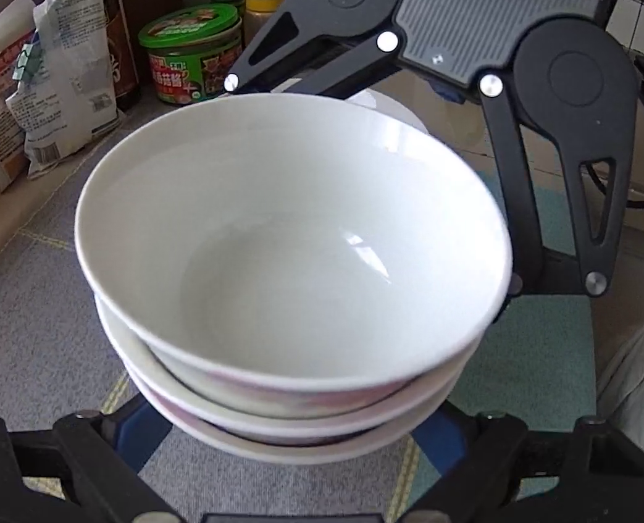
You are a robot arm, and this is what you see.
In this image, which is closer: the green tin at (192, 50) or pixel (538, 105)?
pixel (538, 105)

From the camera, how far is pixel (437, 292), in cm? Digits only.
12.6

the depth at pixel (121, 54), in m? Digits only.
0.389

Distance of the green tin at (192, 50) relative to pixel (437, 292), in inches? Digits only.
14.2

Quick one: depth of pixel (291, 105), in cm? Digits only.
13.8

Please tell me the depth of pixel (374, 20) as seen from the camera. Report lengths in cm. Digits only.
13.8

